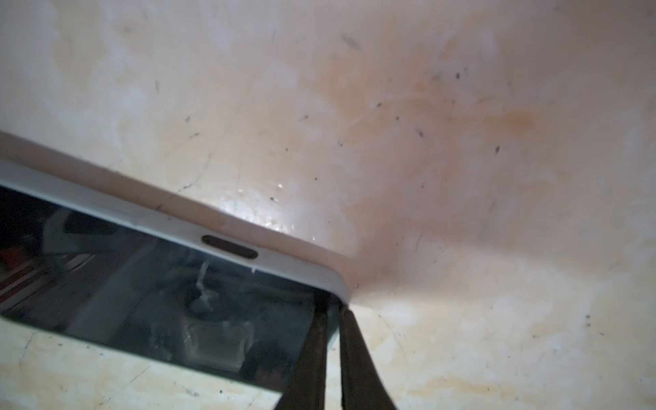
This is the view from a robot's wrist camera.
Seen from the camera, the surface at x=476, y=144 lies at a depth of 7.7cm.
Measured from the camera, the surface at x=595, y=206 is 8.4cm away.
Seen from the camera, the surface at x=549, y=286 lies at a depth of 9.8cm.
